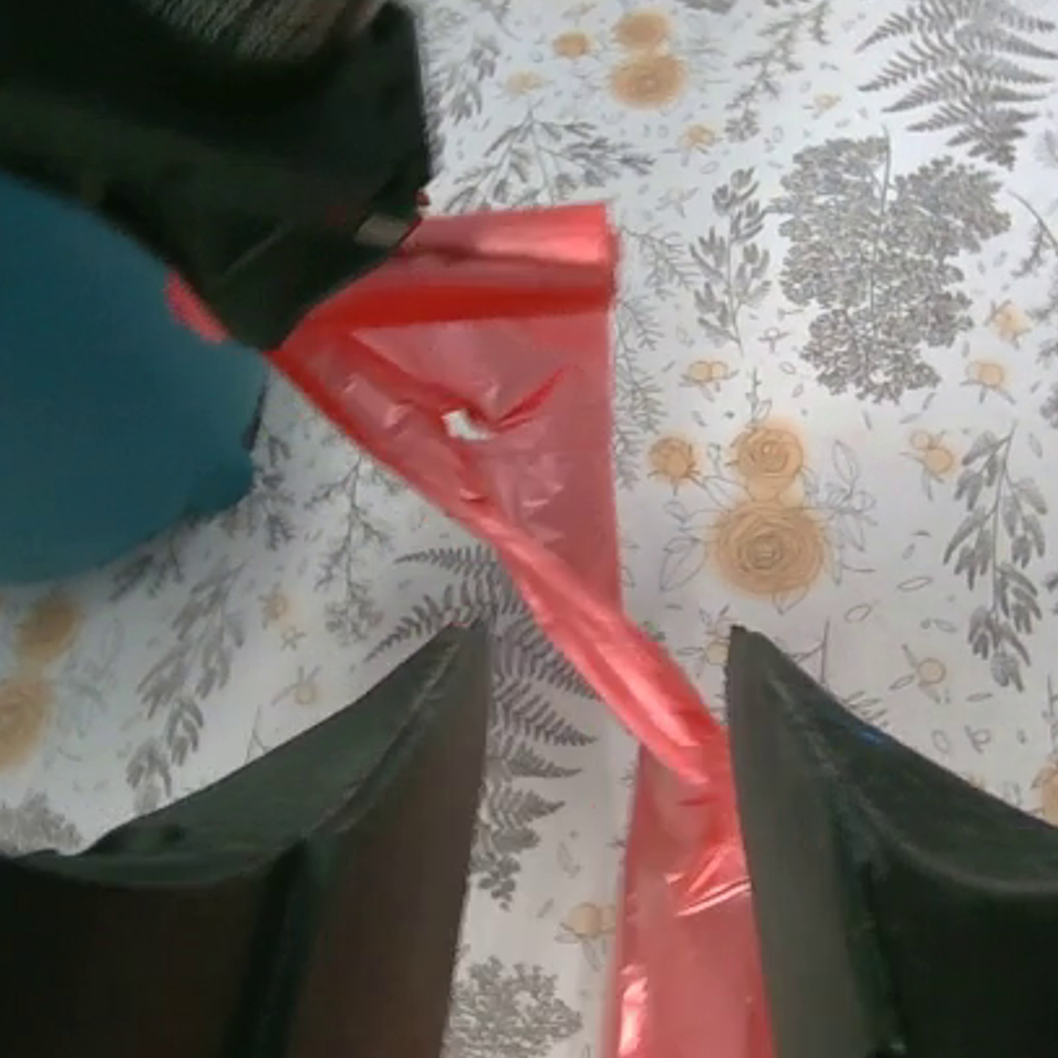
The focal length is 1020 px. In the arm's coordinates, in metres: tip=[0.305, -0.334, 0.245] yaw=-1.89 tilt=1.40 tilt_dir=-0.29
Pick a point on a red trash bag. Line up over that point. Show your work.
Red trash bag: pixel (461, 362)
Where the gripper would land: (709, 904)
Gap right in the image ≈ -0.056 m
Gap up in the image ≈ 0.125 m
Image right, in the arm's axes = (cos(yaw), sin(yaw)) = (cos(-1.89), sin(-1.89)) = (-0.314, -0.949)
Image up, in the arm's axes = (-sin(yaw), cos(yaw)) = (0.949, -0.314)
Move = gap right × image right + gap up × image up = -0.056 × (-0.314, -0.949) + 0.125 × (0.949, -0.314) = (0.136, 0.014) m
New position = tip + move = (0.305, -0.334) + (0.136, 0.014) = (0.441, -0.320) m
Length of the move = √(0.136² + 0.014²) = 0.137 m
Lined up before the move (within 0.02 m)? 0.137 ≥ 0.02, so no
